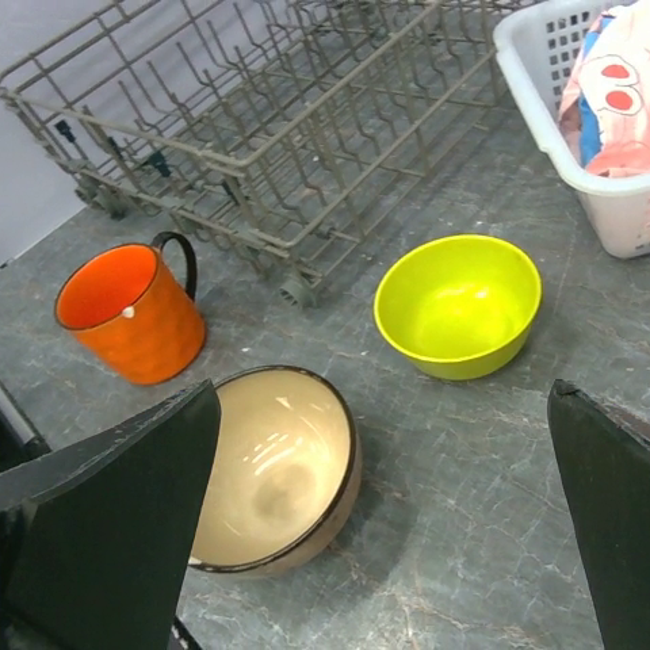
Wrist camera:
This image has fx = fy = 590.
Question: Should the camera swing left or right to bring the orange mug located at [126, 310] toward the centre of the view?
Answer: left

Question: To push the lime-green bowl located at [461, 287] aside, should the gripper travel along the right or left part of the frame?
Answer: right

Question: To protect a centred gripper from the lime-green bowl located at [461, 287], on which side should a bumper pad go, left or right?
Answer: right

